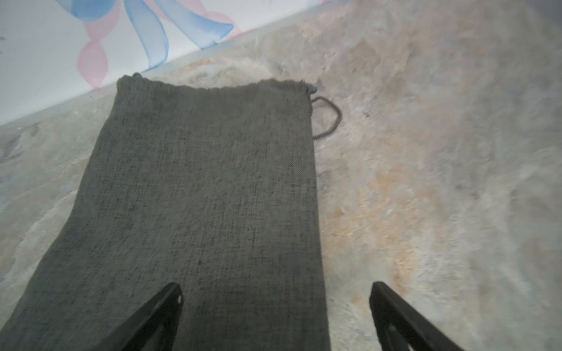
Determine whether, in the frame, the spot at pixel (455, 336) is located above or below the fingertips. below
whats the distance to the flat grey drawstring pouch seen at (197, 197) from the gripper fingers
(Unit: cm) 10.0 centimetres
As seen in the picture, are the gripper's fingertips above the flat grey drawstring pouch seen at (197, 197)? no
